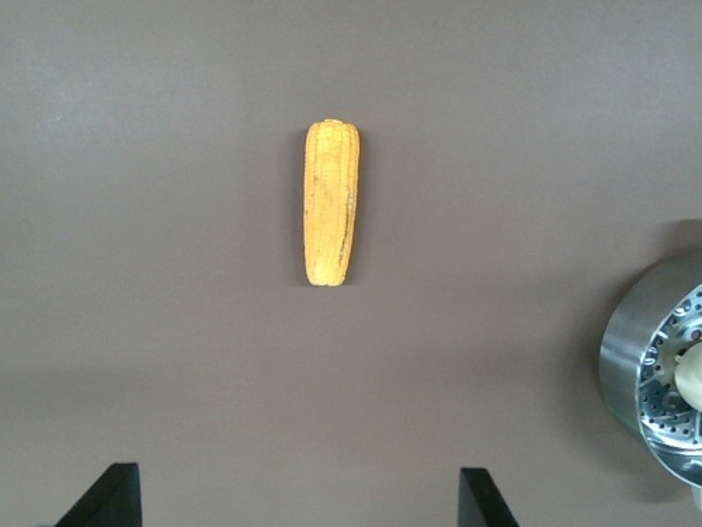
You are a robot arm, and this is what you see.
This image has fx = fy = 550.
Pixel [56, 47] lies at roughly 51.2 centimeters from the camera.
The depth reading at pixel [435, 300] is 56.9 centimeters.
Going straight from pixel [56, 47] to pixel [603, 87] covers 52.5 centimeters.
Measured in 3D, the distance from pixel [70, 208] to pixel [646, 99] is 58.0 centimeters.
